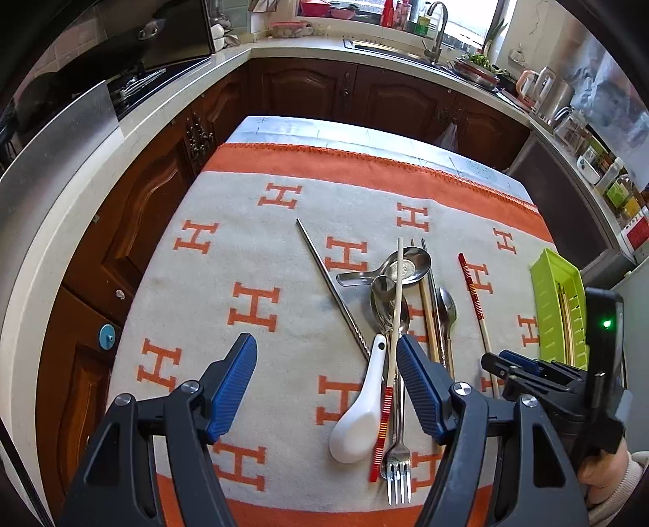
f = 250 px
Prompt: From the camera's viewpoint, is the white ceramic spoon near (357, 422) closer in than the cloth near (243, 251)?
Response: Yes.

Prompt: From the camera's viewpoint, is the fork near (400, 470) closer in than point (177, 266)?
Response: Yes.

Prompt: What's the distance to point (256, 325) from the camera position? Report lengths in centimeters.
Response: About 22 cm.

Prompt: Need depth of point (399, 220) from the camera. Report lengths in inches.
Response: About 12 in.

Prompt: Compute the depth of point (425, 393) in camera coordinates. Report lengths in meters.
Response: About 0.08 m.

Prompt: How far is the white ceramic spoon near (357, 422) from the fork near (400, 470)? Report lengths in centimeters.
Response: About 7 cm.

